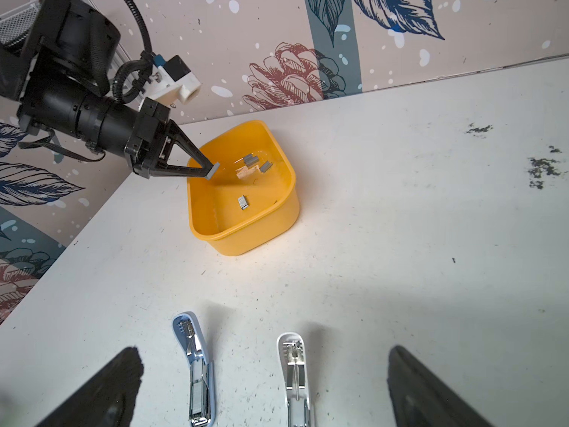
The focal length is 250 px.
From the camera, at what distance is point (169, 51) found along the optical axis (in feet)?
2.145

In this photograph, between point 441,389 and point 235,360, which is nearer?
point 441,389

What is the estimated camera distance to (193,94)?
13.21 inches

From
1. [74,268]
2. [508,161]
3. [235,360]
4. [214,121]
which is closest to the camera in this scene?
[235,360]

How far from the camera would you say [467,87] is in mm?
435

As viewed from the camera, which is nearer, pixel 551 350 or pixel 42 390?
pixel 551 350

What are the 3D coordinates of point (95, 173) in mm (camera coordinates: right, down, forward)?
(-530, -106, 669)

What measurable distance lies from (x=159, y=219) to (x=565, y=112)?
0.637 metres

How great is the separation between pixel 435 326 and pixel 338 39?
1.648 feet

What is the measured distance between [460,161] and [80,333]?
1.988 feet

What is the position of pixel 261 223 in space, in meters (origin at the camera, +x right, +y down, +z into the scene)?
(-0.031, 0.012, 0.330)

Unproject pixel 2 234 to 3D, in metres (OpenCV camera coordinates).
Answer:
(-0.624, 0.044, 0.511)

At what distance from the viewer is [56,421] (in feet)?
0.188

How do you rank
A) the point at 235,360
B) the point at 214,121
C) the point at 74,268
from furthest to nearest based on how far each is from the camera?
the point at 214,121 > the point at 74,268 > the point at 235,360

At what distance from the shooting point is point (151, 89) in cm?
30.3

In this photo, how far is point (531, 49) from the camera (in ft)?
1.445

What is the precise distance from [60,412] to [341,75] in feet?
2.050

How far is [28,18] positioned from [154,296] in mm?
616

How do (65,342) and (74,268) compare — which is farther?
(74,268)

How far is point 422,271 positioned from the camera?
0.281 m

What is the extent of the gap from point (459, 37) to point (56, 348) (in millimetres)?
822

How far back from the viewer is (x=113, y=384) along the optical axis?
73mm

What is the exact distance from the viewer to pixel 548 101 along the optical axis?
0.365 metres
